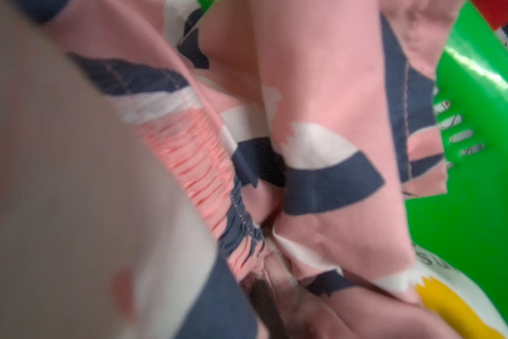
| sideways and up-down TCP shift to the green basket near x=494, y=227 | 10.3 centimetres to the right and 2.5 centimetres up |
| the green basket near x=494, y=227 z distance from camera | 9.2 centimetres |
